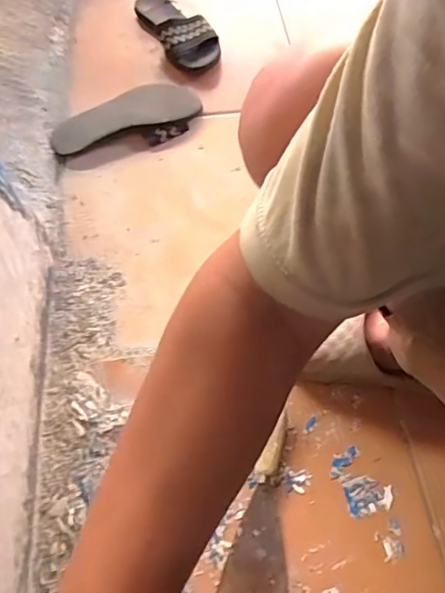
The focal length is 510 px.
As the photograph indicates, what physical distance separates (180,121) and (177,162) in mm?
76

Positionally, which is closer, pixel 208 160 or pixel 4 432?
pixel 4 432

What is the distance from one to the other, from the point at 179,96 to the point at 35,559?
2.124 ft

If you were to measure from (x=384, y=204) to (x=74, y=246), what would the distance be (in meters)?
0.56

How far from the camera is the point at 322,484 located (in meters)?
0.55

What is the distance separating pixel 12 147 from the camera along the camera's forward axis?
2.438ft

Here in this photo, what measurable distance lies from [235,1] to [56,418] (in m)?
0.82

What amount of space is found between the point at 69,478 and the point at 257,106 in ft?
1.43

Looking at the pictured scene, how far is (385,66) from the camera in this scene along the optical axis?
0.630 ft

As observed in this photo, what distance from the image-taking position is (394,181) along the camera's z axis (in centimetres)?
19.6

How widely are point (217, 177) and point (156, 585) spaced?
1.992 feet

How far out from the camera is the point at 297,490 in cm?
54.4

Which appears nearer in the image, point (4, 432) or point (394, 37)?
point (394, 37)

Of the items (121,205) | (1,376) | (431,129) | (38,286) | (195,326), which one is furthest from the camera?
(121,205)

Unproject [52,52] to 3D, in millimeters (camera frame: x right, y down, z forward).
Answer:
(-286, -411, 864)

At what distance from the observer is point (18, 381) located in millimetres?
535

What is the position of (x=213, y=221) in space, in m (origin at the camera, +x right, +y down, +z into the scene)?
(-0.012, -0.107, 0.727)

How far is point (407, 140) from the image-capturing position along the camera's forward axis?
189 mm

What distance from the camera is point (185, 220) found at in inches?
28.88

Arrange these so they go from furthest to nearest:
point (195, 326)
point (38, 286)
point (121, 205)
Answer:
point (121, 205)
point (38, 286)
point (195, 326)

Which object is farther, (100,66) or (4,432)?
(100,66)

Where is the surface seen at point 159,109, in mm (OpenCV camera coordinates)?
(-98, -292, 794)

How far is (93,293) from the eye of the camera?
0.67 metres
